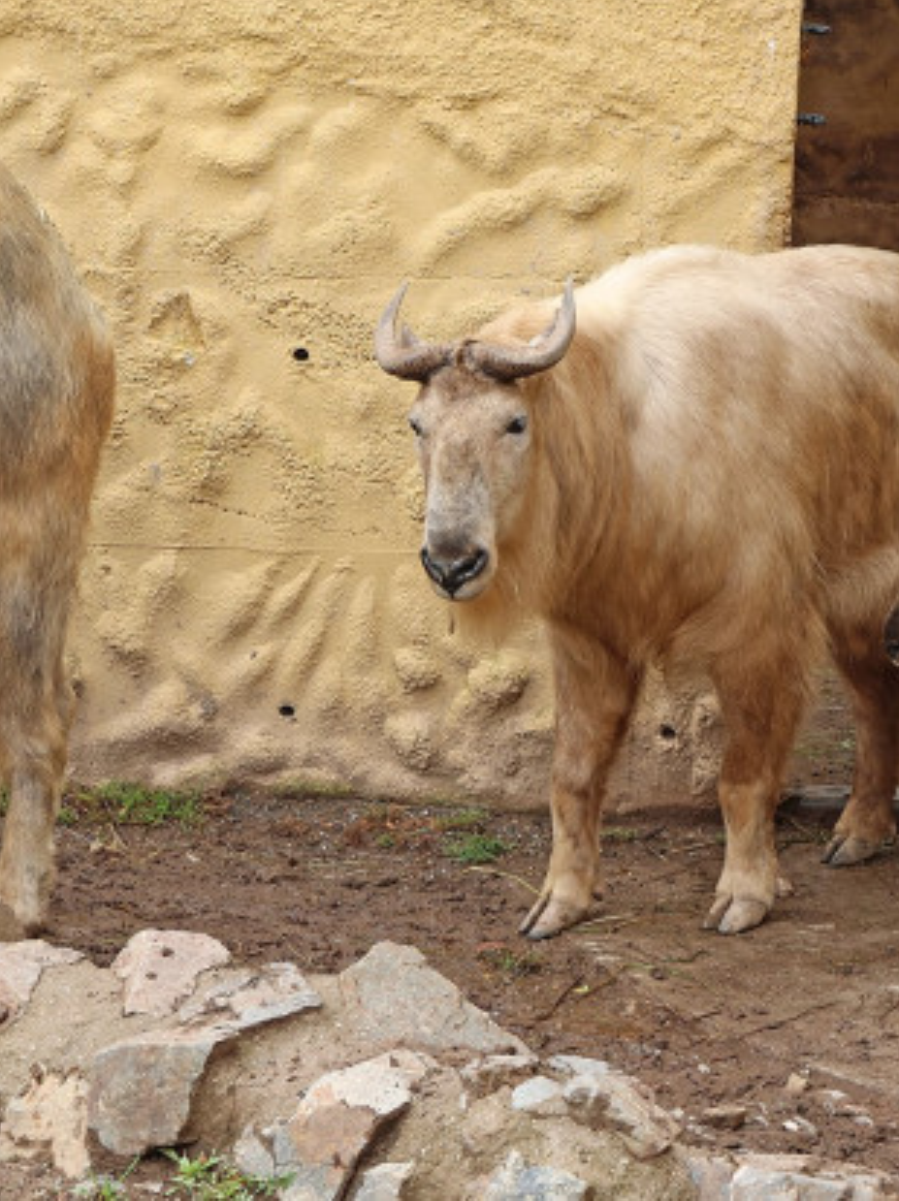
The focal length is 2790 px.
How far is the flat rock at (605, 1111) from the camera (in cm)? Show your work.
Opposite edges: (516, 1085), (673, 1146)
True size ≈ 26.7 cm
Apparent size = √((673 - 516)² + (1146 - 1085)²) = 168 px
Depth = focal length · true size / apparent size = 2790 · 26.7 / 168 = 443.4 cm
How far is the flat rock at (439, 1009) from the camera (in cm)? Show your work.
Opposite edges: (340, 1024), (529, 1049)
True size ≈ 32.8 cm
Apparent size = √((529 - 340)² + (1049 - 1024)²) = 191 px
Depth = focal length · true size / apparent size = 2790 · 32.8 / 191 = 479.1 cm
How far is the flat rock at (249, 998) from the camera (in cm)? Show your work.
Opposite edges: (178, 1023), (307, 979)
True size ≈ 23.6 cm
Apparent size = √((307 - 178)² + (1023 - 979)²) = 136 px
Depth = focal length · true size / apparent size = 2790 · 23.6 / 136 = 484.1 cm
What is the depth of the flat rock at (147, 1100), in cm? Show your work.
Opposite edges: (85, 1070), (207, 1070)
True size ≈ 20.3 cm
Apparent size = 207 - 85 = 122 px
Depth = focal length · true size / apparent size = 2790 · 20.3 / 122 = 464.2 cm
